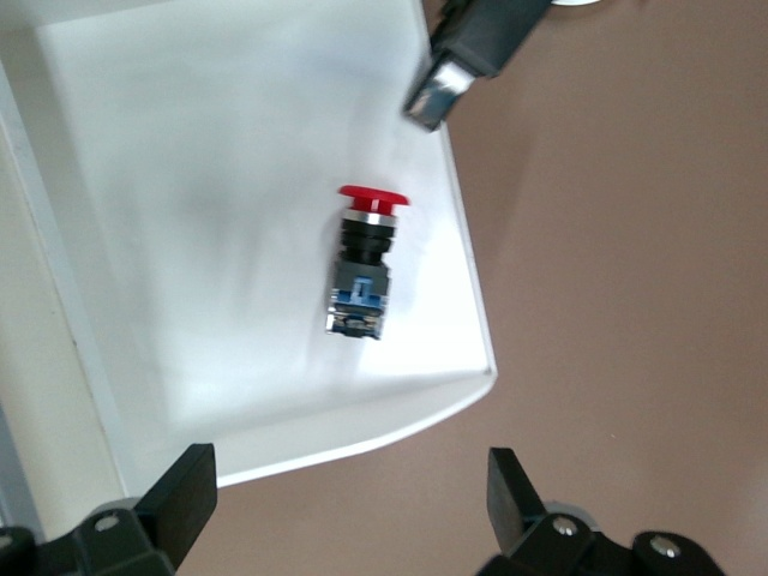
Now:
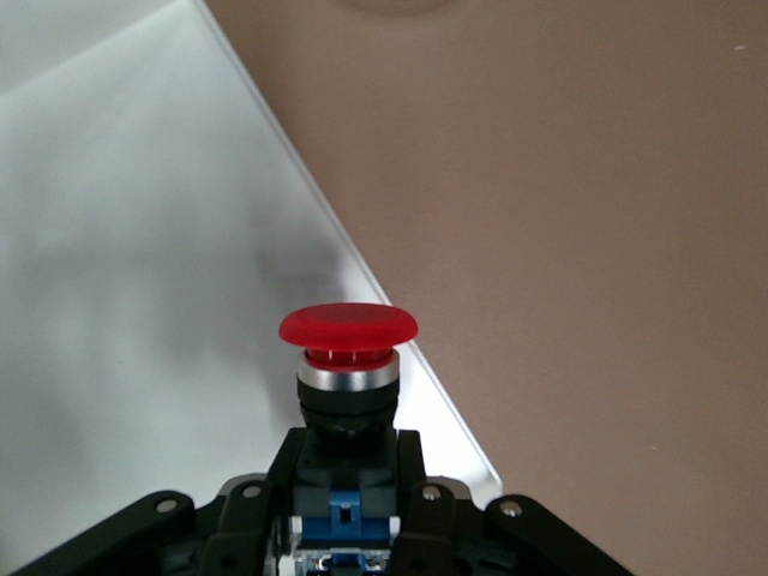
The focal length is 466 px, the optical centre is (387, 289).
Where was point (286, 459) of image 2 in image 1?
on the gripper
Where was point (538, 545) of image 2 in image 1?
on the gripper
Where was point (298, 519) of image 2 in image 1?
moved
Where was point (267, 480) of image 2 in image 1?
on the gripper
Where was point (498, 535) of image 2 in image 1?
on the gripper
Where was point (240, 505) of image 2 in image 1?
on the gripper
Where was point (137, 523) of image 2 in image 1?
on the gripper
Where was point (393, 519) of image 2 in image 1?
moved
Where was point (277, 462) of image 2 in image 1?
on the gripper
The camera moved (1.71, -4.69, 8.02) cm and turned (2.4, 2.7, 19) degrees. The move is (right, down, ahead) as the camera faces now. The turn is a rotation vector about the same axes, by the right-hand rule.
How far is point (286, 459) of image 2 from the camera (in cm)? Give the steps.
Same point in image 1: it moves with the camera, so can't triangulate
Depth by eye ≈ 13.7 cm
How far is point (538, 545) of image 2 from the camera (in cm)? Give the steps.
Same point in image 1: it moves with the camera, so can't triangulate
Depth by eye ≈ 9.7 cm
